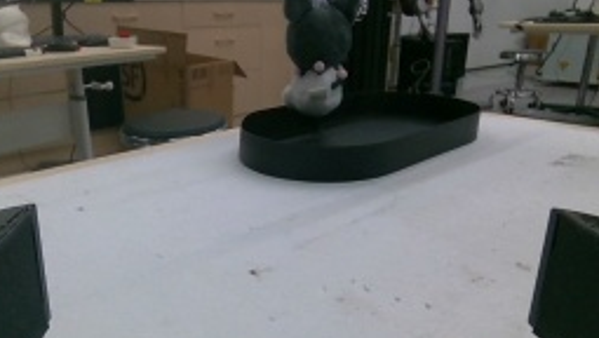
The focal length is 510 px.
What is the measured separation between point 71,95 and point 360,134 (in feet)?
5.531

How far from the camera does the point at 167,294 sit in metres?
0.246

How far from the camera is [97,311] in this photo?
0.230 meters

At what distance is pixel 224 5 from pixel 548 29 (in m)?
1.731

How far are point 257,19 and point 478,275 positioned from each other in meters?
3.046

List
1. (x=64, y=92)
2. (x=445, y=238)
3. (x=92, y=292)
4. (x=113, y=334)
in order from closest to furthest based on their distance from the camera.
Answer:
(x=113, y=334)
(x=92, y=292)
(x=445, y=238)
(x=64, y=92)

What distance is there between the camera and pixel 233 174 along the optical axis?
42.7cm

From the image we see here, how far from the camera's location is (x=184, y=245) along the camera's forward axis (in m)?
0.300

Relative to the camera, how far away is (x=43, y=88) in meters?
1.957

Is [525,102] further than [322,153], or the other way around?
[525,102]

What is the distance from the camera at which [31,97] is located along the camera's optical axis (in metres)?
1.936

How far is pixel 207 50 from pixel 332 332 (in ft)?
9.464

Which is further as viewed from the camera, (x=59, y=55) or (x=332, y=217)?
(x=59, y=55)

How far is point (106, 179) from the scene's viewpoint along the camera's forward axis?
1.333ft

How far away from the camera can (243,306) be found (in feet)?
0.787

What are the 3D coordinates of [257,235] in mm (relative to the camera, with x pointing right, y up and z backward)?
(-27, -42, -315)

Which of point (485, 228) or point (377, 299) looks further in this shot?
point (485, 228)

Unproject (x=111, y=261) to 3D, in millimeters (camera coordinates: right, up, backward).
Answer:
(-106, -52, -275)

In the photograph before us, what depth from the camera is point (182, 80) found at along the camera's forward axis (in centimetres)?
223.1

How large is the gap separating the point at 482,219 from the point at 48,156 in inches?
95.60

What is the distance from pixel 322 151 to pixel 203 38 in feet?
8.763

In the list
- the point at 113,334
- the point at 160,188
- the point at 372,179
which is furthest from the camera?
the point at 372,179

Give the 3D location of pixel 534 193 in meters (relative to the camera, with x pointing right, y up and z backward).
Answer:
(0.174, -0.019, -0.404)
